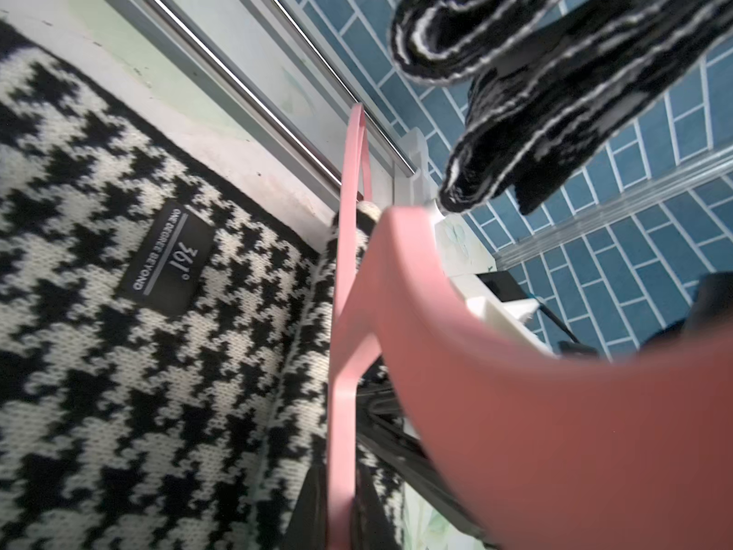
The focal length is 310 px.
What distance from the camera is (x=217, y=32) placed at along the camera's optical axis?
0.24 m

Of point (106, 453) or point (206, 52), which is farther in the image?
point (206, 52)

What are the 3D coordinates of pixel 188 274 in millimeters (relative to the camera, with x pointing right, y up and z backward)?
(-95, 0, -155)

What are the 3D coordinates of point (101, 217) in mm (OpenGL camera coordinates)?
(-126, 26, -136)

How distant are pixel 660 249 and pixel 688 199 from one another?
95mm

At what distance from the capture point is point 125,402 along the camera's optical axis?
0.388ft

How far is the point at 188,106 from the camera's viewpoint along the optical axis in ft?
0.65

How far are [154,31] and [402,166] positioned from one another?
292 mm

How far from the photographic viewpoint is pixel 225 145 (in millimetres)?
212

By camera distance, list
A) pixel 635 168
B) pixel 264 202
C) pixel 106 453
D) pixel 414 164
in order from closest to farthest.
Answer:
pixel 106 453 < pixel 264 202 < pixel 414 164 < pixel 635 168

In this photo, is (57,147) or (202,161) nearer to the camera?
(57,147)

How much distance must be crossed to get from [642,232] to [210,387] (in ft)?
2.52

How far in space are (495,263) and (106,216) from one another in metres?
0.77

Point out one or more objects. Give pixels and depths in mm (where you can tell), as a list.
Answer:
- pink hanger [343, 333]
- black-and-white houndstooth scarf [49, 333]: 108 mm

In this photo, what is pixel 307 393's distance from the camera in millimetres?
155

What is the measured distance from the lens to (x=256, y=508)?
0.13 m

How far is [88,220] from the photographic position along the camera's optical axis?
13.1 cm

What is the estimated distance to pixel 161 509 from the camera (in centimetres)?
11.5
